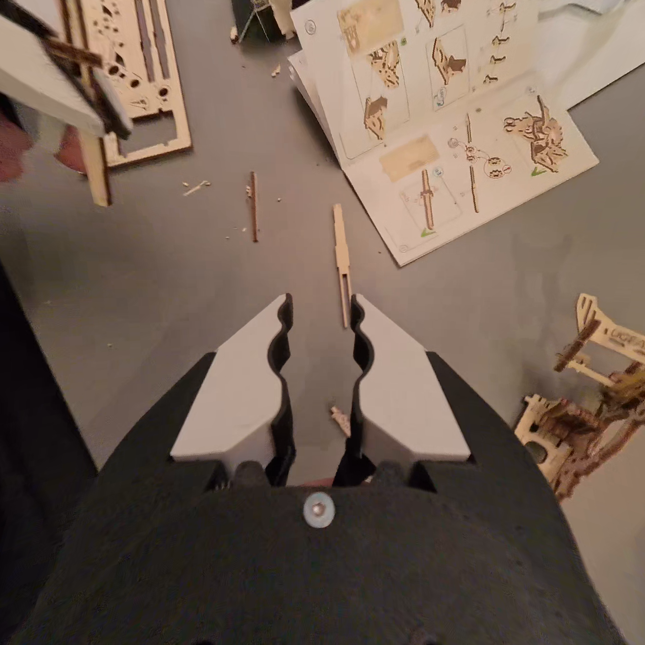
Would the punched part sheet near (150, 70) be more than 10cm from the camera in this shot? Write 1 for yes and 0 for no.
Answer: 1
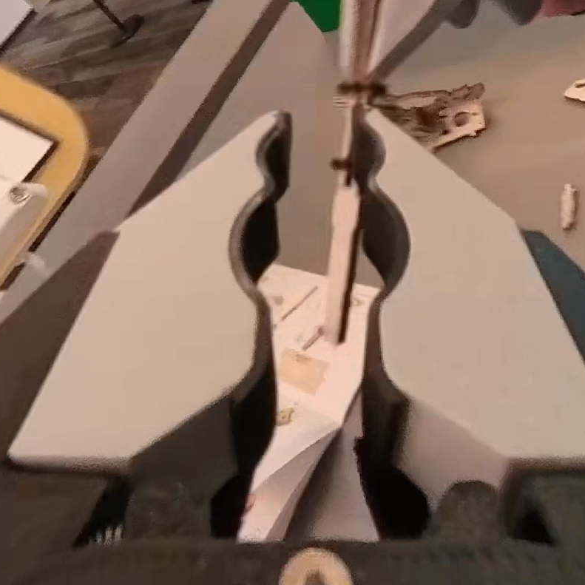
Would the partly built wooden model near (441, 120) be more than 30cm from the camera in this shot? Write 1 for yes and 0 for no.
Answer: 1
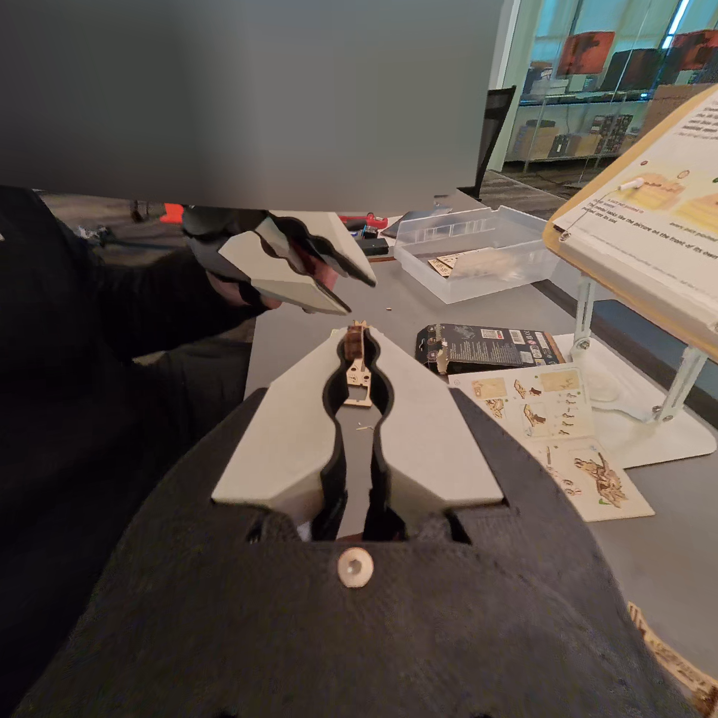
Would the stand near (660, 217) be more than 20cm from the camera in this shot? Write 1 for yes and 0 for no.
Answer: 1
